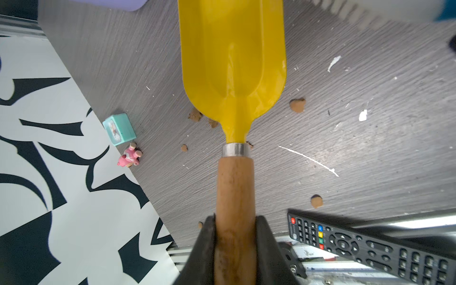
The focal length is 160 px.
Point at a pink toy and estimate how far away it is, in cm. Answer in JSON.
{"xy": [129, 159], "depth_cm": 37.7}
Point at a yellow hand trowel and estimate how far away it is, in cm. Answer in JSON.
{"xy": [231, 32], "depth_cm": 9.5}
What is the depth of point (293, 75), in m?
0.183
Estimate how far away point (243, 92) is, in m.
0.095
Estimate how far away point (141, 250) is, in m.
0.442
